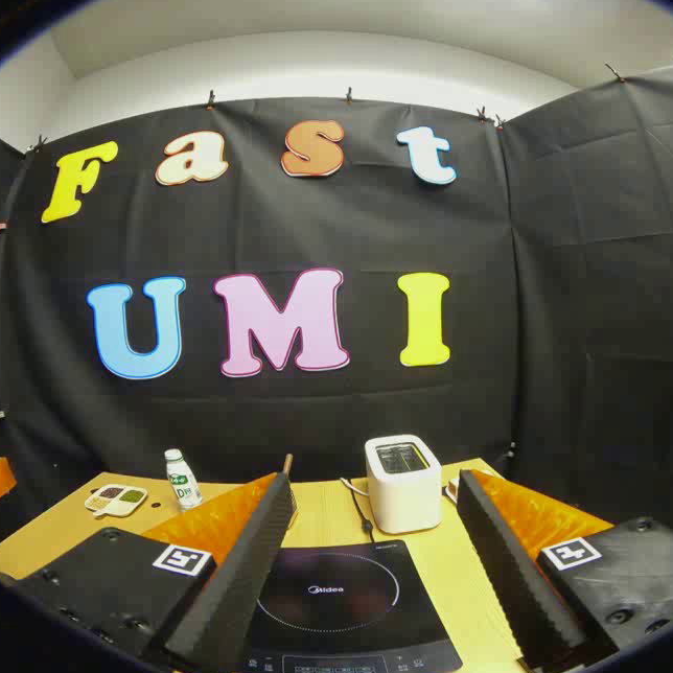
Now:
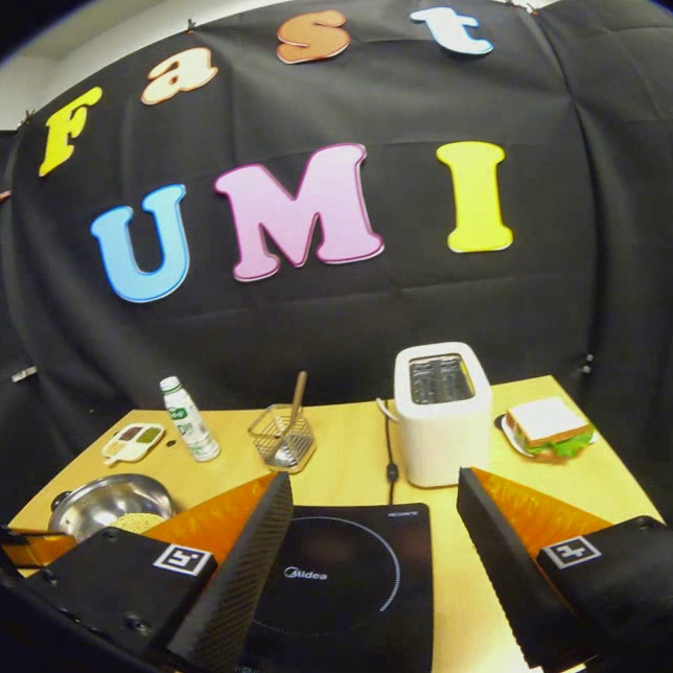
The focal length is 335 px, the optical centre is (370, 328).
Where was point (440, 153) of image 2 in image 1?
[400, 282]
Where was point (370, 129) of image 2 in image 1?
[348, 254]
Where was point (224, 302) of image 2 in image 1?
[207, 391]
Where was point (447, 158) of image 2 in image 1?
[405, 287]
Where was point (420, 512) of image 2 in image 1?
[401, 545]
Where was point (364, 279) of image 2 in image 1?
[331, 384]
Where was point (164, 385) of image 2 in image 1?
[169, 454]
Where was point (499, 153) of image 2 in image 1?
[445, 282]
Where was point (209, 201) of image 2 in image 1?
[207, 300]
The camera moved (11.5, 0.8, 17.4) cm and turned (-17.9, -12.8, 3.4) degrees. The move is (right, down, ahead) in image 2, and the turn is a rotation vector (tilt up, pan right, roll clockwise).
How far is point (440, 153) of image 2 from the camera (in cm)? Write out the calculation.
In image 1: (400, 282)
Lens distortion: too large to triangulate
Depth by eye: about 68.1 cm
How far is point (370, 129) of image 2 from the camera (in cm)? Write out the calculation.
In image 1: (348, 254)
Lens distortion: too large to triangulate
Depth by eye: about 65.7 cm
